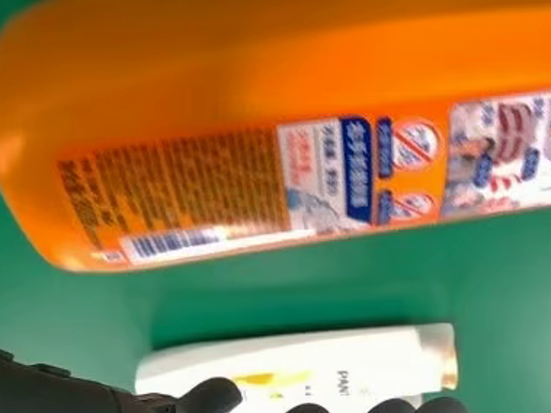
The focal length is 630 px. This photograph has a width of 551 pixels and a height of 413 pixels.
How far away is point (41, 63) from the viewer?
161 mm

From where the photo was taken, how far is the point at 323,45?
15.8 centimetres

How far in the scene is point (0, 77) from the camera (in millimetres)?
162

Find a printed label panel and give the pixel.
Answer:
(385,173)

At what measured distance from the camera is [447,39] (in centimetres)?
15.7

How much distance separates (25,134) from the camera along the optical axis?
162 millimetres

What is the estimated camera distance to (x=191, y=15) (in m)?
0.162

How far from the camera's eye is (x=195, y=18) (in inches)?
6.37

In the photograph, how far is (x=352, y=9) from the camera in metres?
0.160
